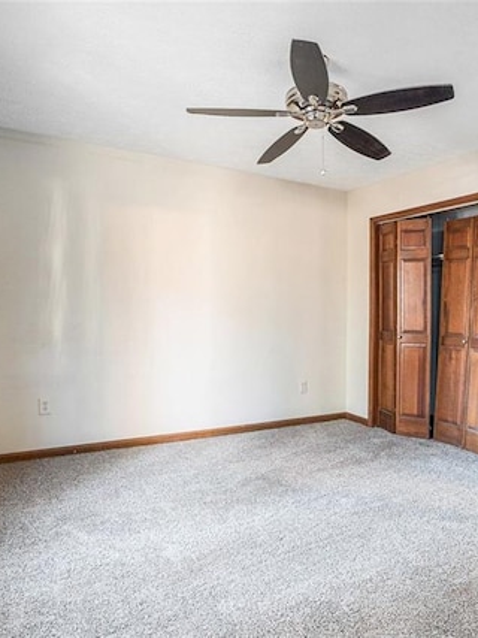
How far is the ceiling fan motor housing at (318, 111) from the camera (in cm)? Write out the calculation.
Edge pixels: (285, 108), (349, 101)
Physical span ~ 31.7 cm
Apparent span = sqrt((349 - 285)**2 + (108 - 101)**2) = 64 px
Focal length ~ 500 px
Depth = focal length * physical span / apparent span = 500 * 31.7 / 64 = 247.7 cm
